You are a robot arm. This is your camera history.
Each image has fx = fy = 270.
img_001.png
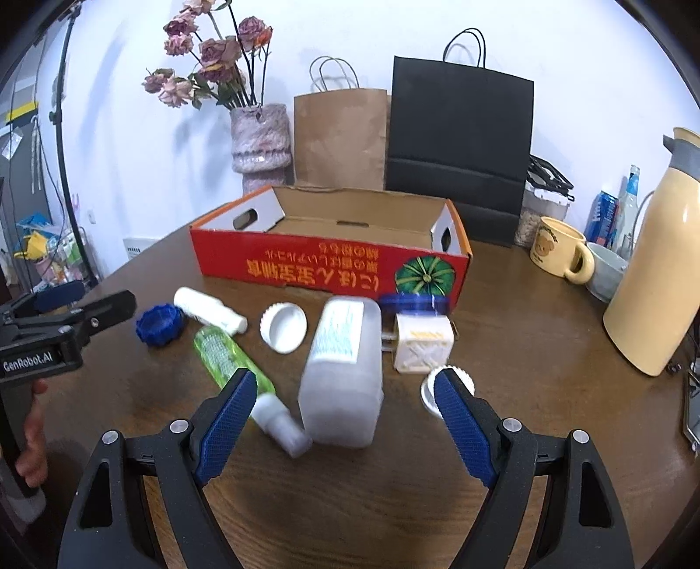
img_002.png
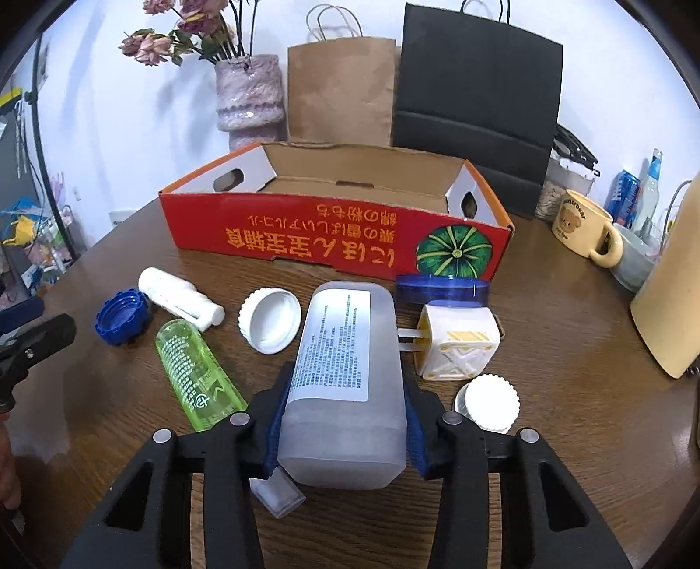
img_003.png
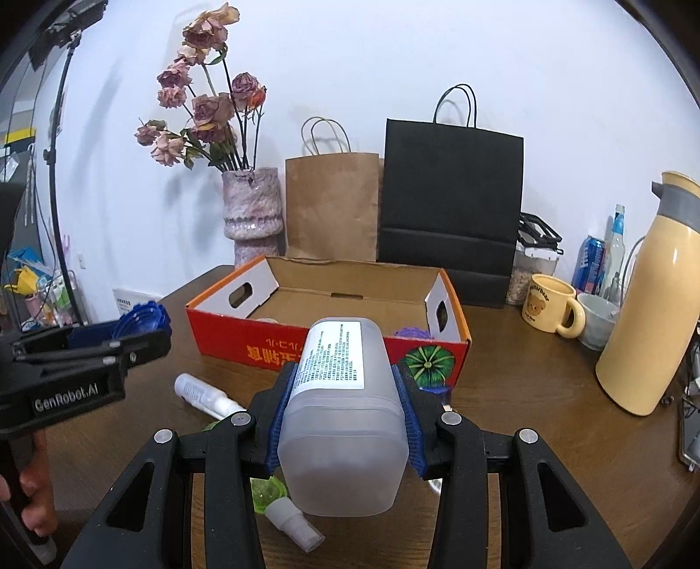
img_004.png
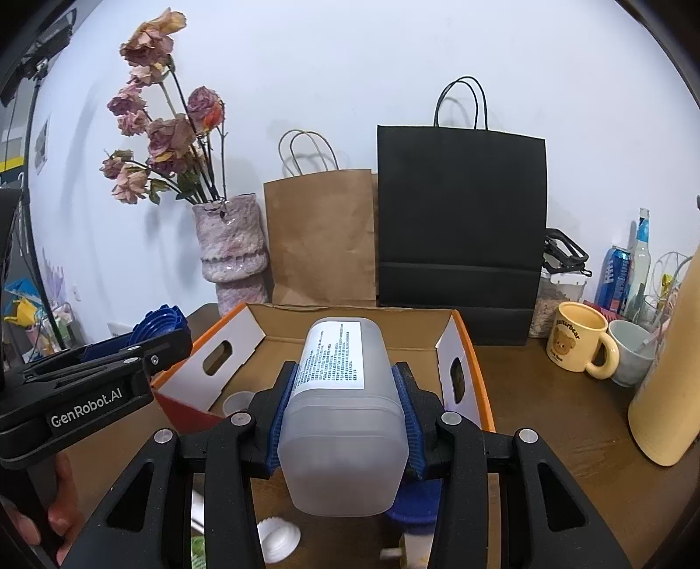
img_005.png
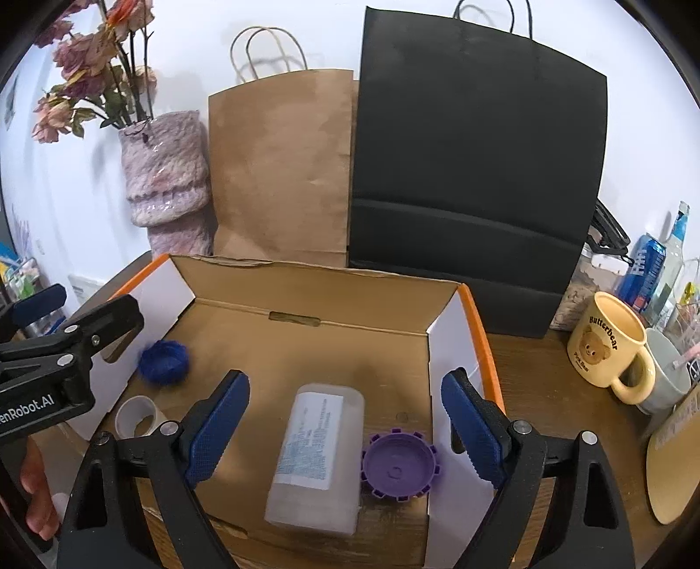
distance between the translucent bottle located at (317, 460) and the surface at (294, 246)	9.7 in
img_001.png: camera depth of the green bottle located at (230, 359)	7.0 in
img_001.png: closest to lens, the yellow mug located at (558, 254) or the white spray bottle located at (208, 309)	The white spray bottle
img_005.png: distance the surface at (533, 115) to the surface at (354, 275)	9.0 in
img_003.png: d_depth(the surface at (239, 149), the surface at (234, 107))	6.7 in
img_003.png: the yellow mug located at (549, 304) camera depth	13.9 in
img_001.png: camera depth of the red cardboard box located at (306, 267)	10.9 in
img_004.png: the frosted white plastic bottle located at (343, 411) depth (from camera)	3.0 in
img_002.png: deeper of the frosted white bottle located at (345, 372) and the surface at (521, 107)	The surface at (521, 107)
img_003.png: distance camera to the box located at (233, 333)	11.2 in
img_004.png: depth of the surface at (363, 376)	3.6 in
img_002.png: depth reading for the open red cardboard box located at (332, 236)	8.0 in
